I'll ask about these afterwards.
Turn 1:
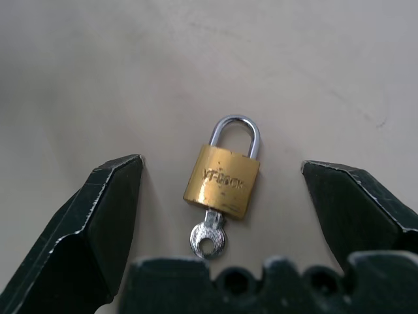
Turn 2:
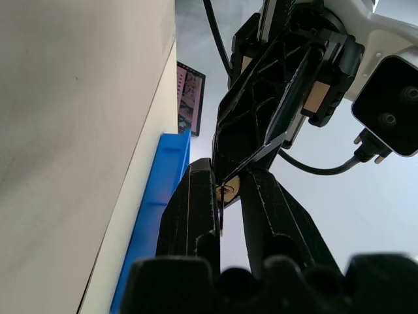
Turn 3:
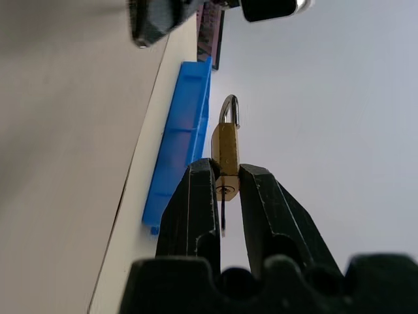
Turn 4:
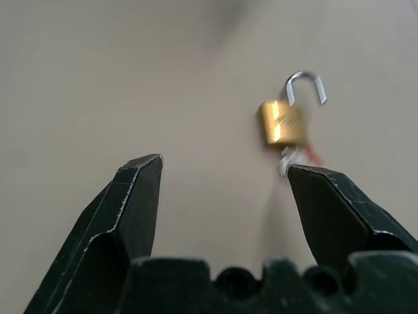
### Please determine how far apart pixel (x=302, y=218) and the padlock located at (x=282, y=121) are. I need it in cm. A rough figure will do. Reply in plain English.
Somewhere around 6 cm.

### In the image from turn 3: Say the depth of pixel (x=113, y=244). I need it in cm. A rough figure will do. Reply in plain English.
28 cm, roughly.

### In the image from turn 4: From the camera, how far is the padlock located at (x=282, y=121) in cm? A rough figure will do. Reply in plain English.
About 14 cm from the camera.

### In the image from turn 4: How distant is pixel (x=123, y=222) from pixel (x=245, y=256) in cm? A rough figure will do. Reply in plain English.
Around 5 cm, point to point.

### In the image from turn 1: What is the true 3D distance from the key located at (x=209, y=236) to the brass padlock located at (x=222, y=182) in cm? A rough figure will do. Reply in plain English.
approx 2 cm

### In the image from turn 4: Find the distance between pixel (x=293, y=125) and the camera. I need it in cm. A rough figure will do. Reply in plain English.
That's 14 cm.

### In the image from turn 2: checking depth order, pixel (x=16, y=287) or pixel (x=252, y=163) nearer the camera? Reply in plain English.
Pixel (x=252, y=163) is closer.

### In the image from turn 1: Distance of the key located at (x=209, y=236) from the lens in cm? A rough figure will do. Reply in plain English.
Somewhere near 9 cm.

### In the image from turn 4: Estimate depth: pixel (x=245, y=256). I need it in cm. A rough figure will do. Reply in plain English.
It's about 10 cm away.

